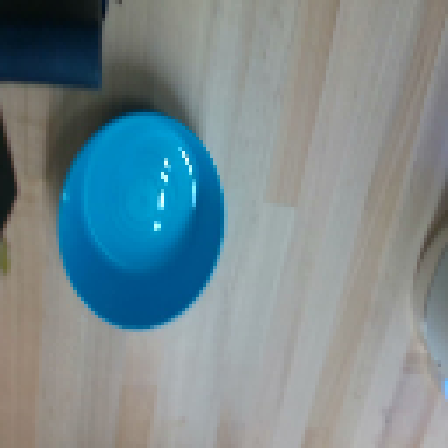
Input: Let's figure out how wide the blue bowl seen at 141,208 is. Roughly is fine. Spell it out.
Output: twelve centimetres
Input: Tell me the distance between the camera and the blue bowl seen at 141,208. Roughly is fine. Spell it out.
Output: thirty-six centimetres
